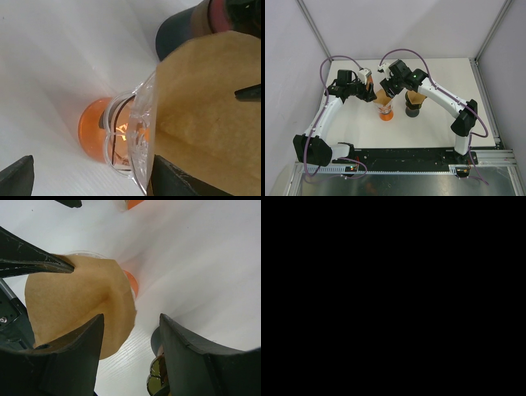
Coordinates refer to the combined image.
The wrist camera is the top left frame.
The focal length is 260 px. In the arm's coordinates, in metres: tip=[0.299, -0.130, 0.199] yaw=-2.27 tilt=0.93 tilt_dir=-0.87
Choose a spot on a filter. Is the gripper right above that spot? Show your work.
Filter: pixel (222, 115)
Spot straight below the gripper: (61, 148)
Gap right in the picture: about 0.093 m
Gap up in the picture: about 0.027 m
Picture right, in the arm's axes = (cos(yaw), sin(yaw)) = (cos(-2.27), sin(-2.27)) = (-0.644, -0.765)
Picture up, in the arm's axes = (-sin(yaw), cos(yaw)) = (0.765, -0.644)
Move = gap right * picture right + gap up * picture up = 0.093 * (-0.644, -0.765) + 0.027 * (0.765, -0.644) = (-0.039, -0.089) m
New position = tip + move = (0.299, -0.130) + (-0.039, -0.089) = (0.260, -0.219) m
Length of the move = sqrt((-0.039)^2 + (-0.089)^2) = 0.097 m
Lined up (within 0.02 m)? 0.097 >= 0.02, so no
